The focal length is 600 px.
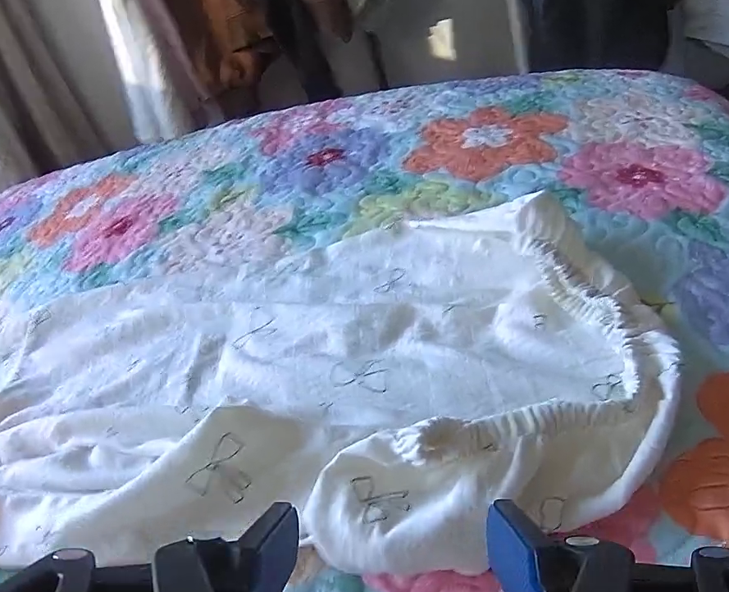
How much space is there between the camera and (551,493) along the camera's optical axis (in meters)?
0.28

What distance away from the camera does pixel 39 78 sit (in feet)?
4.73

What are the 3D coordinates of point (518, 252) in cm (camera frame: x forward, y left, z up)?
(46.5, -11.9, 3.5)

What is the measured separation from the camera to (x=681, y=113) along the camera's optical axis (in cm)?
62.9

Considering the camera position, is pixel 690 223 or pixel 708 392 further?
pixel 690 223

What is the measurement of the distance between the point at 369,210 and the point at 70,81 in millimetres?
1403

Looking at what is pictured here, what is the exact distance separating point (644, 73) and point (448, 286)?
20.83 inches

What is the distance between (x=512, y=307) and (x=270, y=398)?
0.593ft

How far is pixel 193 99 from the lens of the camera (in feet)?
3.85

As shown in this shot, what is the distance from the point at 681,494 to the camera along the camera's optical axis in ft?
0.91

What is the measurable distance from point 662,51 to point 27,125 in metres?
1.52

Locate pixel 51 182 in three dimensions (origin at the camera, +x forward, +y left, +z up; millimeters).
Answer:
(1023, 580, 227)

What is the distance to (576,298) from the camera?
1.308 feet

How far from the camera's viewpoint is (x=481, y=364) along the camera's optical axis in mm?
386

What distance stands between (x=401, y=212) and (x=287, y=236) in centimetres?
11.5

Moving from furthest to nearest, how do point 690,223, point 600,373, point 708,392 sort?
point 690,223
point 600,373
point 708,392

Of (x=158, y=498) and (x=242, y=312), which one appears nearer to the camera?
(x=158, y=498)

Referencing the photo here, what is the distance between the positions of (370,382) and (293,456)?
0.09m

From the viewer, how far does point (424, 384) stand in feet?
1.26

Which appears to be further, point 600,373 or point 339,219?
point 339,219

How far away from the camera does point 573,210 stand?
1.634 feet

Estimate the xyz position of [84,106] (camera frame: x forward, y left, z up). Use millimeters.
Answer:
(1607, 816, 577)

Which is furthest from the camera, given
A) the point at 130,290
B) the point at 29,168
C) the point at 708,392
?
the point at 29,168
